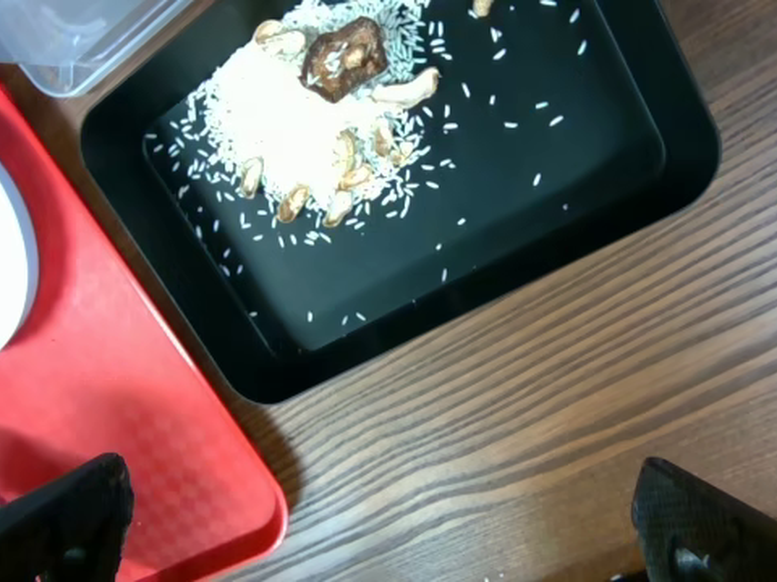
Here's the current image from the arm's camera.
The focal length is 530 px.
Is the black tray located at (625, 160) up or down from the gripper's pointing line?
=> up
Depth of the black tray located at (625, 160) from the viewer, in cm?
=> 25.7 cm
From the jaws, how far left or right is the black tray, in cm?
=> 11.9 cm right
